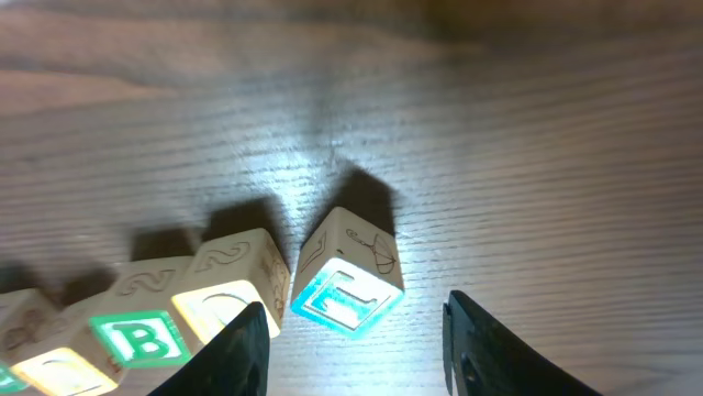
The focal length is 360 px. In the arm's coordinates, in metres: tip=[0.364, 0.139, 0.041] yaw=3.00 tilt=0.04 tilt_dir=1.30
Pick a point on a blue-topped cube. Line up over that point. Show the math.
Blue-topped cube: pixel (347, 286)
Where the gripper would land: (348, 269)
Gap right in the image ≈ -0.001 m
Gap up in the image ≈ -0.008 m
Image right, in the arm's axes = (cos(yaw), sin(yaw)) = (cos(3.00), sin(3.00)) = (-0.990, 0.141)
Image up, in the arm's axes = (-sin(yaw), cos(yaw)) = (-0.141, -0.990)
Move = gap right · image right + gap up · image up = -0.001 · (-0.990, 0.141) + (-0.008) · (-0.141, -0.990) = (0.002, 0.008) m
Target = tip + move = (0.364, 0.139) + (0.002, 0.008) = (0.366, 0.147) m
Length of the move = √(0.002² + 0.008²) = 0.008 m
Lined up already (within 0.02 m)? 0.008 < 0.02, so yes
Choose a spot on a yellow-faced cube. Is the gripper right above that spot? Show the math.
Yellow-faced cube: pixel (237, 275)
Where the gripper would land: (348, 269)
Gap right in the image ≈ -0.039 m
Gap up in the image ≈ -0.006 m
Image right, in the arm's axes = (cos(yaw), sin(yaw)) = (cos(3.00), sin(3.00)) = (-0.990, 0.141)
Image up, in the arm's axes = (-sin(yaw), cos(yaw)) = (-0.141, -0.990)
Move = gap right · image right + gap up · image up = -0.039 · (-0.990, 0.141) + (-0.006) · (-0.141, -0.990) = (0.039, 0.000) m
Target = tip + move = (0.364, 0.139) + (0.039, 0.000) = (0.403, 0.139) m
Length of the move = √(0.039² + 0.000²) = 0.039 m
Lined up (within 0.02 m)? 0.039 ≥ 0.02, so no
